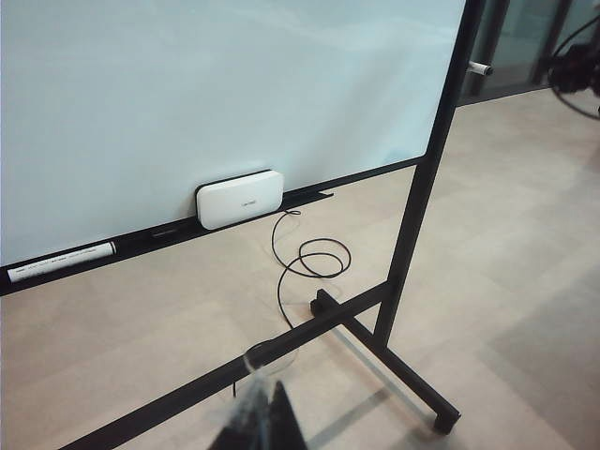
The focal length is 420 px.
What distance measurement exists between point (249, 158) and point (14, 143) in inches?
10.62

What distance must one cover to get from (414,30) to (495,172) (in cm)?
205.6

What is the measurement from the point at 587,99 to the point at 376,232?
10.936ft

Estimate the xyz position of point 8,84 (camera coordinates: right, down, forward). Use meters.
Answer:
(-0.270, -0.127, 0.384)

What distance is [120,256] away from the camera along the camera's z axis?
513mm

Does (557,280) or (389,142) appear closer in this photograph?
(389,142)

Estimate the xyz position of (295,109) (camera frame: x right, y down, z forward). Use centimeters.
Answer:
(-1.7, -16.4, 59.8)

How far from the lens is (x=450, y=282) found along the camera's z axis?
160.4 centimetres

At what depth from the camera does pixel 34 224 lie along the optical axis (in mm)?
456

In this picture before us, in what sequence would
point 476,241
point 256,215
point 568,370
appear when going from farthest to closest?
point 476,241
point 568,370
point 256,215

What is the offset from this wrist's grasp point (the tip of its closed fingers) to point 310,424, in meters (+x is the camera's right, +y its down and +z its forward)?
(0.016, 0.463, 0.984)

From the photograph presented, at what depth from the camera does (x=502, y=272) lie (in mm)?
1683

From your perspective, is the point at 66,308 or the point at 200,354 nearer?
the point at 200,354

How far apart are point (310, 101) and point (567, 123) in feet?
11.755

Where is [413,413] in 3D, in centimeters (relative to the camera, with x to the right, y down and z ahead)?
(27.9, 49.6, 112.8)

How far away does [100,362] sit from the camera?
118.5 centimetres

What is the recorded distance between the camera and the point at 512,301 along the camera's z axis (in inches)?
60.70

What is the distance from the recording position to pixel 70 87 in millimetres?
416

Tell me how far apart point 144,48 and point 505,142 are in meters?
2.972

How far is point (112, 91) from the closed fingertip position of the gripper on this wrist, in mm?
433

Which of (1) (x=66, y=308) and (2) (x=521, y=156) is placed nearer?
(1) (x=66, y=308)

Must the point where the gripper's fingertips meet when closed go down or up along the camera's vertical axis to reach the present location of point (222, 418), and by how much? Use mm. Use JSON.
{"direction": "down", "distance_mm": 445}

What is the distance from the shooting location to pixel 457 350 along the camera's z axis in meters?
1.326

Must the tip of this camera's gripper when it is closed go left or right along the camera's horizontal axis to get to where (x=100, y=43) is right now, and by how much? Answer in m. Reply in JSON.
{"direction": "left", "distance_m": 0.191}

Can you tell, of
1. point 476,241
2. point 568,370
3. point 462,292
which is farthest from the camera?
point 476,241

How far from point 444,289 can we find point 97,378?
45.65 inches

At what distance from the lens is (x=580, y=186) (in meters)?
2.439
